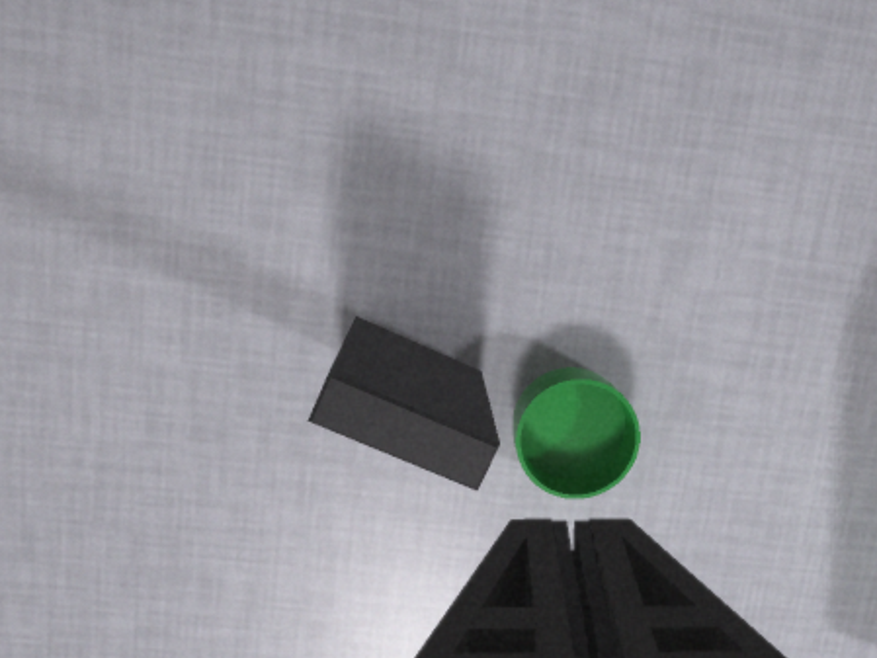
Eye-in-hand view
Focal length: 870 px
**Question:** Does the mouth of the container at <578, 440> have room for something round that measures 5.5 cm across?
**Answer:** No

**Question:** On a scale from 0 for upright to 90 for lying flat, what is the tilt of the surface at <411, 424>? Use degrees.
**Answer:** 89 deg

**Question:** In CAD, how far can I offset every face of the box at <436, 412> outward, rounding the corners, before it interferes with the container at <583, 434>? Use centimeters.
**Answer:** 1.2 cm

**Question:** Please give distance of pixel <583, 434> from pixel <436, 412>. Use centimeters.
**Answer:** 7.5 cm

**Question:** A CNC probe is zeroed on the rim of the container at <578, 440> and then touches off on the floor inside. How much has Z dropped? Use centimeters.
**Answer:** 1.2 cm

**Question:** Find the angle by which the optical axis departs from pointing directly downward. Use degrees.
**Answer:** 10 deg

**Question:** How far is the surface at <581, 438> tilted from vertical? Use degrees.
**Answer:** 90 deg

